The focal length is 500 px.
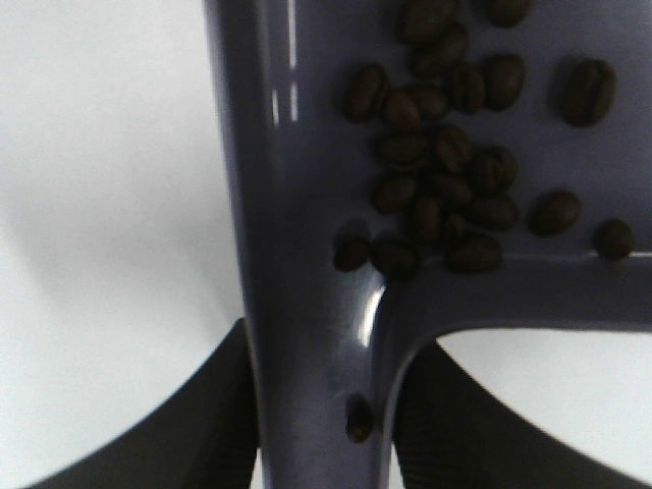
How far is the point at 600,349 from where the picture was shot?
118 millimetres

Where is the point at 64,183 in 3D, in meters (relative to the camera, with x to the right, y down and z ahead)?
(-0.055, -0.008, 0.108)

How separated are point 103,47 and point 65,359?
86mm

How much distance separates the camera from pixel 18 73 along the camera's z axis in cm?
9.5

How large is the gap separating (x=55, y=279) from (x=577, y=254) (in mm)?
121

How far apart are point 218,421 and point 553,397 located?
0.09 metres

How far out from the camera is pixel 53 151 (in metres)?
0.10

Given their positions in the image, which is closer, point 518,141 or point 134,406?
point 518,141

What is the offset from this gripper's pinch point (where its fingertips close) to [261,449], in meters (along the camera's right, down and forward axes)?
(-0.016, 0.025, 0.007)

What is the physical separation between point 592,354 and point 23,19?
0.14 metres

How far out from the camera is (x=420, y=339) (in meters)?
0.10

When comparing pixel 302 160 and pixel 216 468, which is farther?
pixel 302 160

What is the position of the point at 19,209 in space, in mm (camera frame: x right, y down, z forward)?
(-67, -3, 112)

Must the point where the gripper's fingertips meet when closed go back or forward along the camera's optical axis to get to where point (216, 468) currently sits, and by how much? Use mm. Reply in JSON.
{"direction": "back", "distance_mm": 48}

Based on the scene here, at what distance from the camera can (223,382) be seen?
0.09 meters

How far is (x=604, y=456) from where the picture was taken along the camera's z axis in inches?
5.35

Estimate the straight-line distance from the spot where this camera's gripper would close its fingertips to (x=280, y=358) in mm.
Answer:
10

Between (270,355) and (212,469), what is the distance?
50mm

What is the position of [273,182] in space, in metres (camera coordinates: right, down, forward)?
(-0.011, -0.008, 0.106)

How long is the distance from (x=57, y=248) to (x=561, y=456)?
108mm

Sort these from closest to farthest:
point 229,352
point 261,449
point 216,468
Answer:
point 216,468
point 229,352
point 261,449

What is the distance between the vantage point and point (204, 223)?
0.11 meters

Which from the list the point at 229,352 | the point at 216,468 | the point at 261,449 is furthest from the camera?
the point at 261,449

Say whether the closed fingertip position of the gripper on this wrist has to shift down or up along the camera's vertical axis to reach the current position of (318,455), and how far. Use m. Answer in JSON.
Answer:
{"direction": "down", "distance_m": 0.029}

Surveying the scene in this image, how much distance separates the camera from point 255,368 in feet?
0.35

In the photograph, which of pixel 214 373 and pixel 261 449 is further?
pixel 261 449

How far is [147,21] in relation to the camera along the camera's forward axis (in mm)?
90
